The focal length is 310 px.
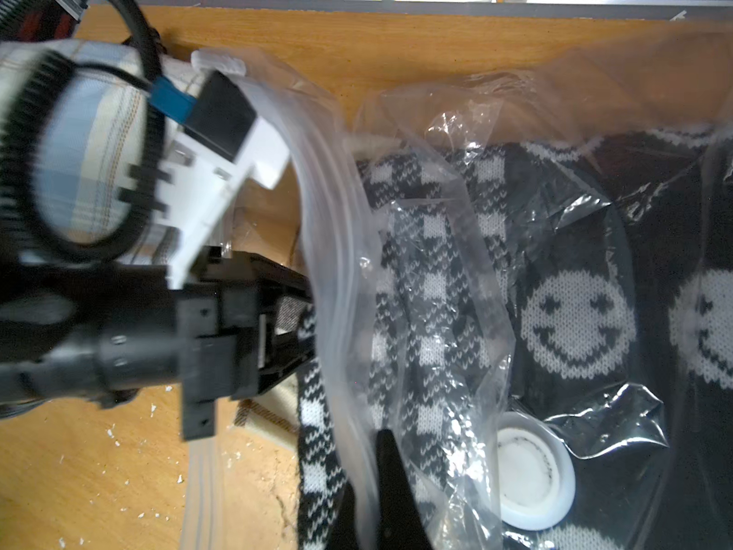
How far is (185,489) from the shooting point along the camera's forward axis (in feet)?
1.018

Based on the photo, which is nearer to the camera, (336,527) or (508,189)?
(336,527)

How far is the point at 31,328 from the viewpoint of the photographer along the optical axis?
0.393ft

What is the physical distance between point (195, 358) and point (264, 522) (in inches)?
9.52

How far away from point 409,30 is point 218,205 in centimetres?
36.2

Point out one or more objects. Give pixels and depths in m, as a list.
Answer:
- white valve (534, 480): 0.186 m

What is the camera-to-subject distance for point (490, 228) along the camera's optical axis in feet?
0.728

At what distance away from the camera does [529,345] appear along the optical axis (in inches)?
8.05

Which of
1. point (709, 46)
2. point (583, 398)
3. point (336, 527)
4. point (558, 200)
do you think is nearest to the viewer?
point (336, 527)

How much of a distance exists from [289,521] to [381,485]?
0.915 feet

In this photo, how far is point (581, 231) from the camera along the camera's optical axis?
0.690 ft

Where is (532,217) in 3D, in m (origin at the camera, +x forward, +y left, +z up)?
(0.219, -0.117, 0.038)

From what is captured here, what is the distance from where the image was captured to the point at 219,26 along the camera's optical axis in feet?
1.437

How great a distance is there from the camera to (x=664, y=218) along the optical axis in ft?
0.661

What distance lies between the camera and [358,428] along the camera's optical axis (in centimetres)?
8.7

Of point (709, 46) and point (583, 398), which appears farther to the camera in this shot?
point (709, 46)

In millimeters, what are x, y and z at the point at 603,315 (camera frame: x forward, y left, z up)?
(196, -149, -24)

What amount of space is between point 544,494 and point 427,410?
3.06 inches
